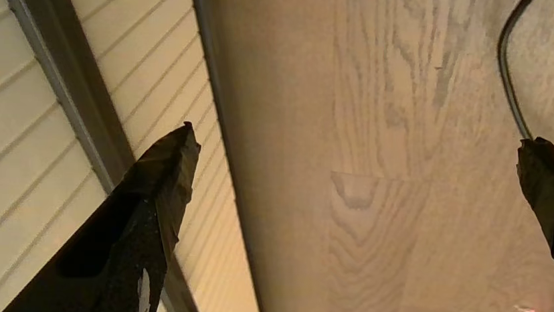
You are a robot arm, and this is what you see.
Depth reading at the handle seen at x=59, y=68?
18.9 centimeters
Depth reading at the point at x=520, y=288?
61.9 centimeters
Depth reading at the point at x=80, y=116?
20.3 centimeters
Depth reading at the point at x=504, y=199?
51.6 centimeters
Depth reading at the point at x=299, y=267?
72.5 centimeters
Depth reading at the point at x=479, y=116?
45.1 centimeters
